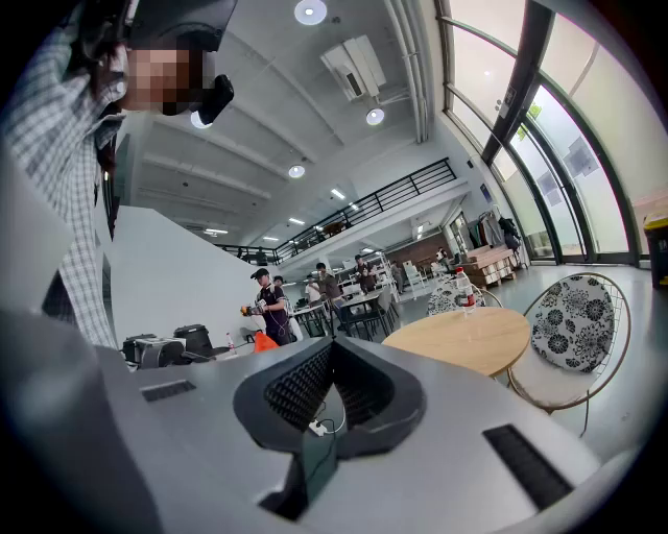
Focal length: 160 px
Operator: How far from the camera would you say the spot at pixel <405, 146> is? Tell me briefly.
Robot: The depth is 4.14 meters.
Operator: What's the camera's distance to the spot at pixel <341, 223>? Tell me briefly.
Robot: 5.30 meters, roughly.
Operator: From where this photo was taken, how far away is the spot at pixel <223, 225>? Tell me briefly.
Robot: About 5.74 meters from the camera.
